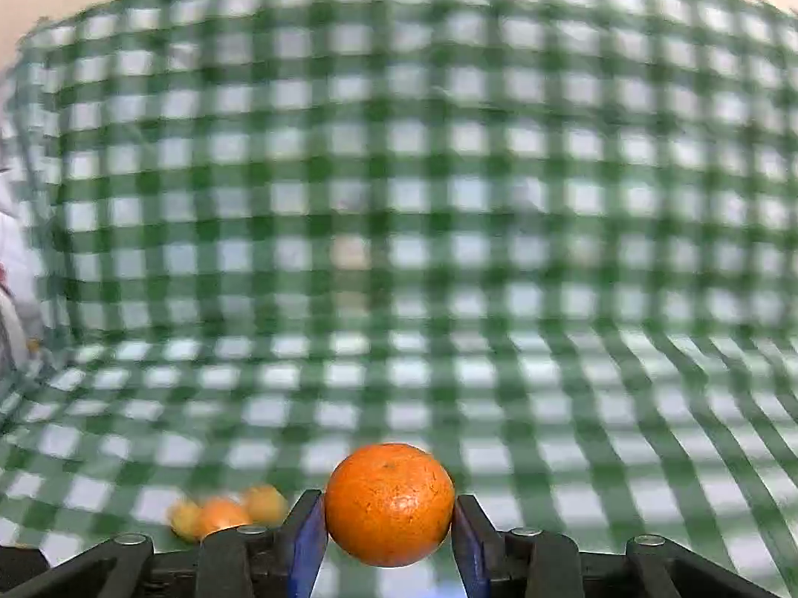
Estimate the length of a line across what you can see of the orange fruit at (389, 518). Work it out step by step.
Actual span ~ 3.2 cm
Edges: (389, 443), (389, 566)
Span in pixels = 566 - 443 = 123 px
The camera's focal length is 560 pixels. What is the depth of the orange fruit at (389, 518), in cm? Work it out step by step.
Depth = focal length * actual span / span in pixels = 560 * 3.2 / 123 = 14.6 cm
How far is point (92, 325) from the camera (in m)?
0.58
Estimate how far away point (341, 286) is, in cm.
57.7
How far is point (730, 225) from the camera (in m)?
0.53
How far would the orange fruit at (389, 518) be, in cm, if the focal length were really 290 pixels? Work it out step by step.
Depth = focal length * actual span / span in pixels = 290 * 3.2 / 123 = 7.5 cm
